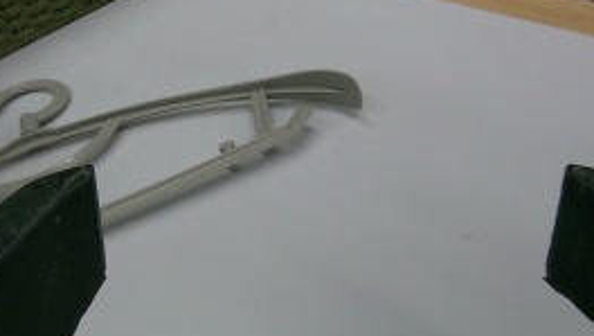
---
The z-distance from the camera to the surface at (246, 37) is 41 centimeters.
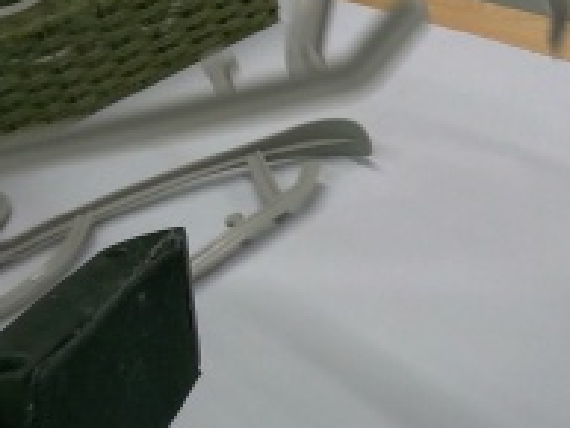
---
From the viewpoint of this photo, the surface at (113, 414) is 8 centimeters away.
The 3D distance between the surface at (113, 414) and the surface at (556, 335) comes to 23 centimeters.
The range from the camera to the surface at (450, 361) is 27 centimeters.
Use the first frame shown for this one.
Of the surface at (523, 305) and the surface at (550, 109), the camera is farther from the surface at (550, 109).
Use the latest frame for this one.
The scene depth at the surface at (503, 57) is 45 centimeters.
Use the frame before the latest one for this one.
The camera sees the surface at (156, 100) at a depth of 35 centimeters.
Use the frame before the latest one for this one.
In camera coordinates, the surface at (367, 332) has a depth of 22 centimeters.
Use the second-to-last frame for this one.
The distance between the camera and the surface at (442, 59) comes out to 36 centimeters.
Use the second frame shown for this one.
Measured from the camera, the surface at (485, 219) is 33 centimeters away.
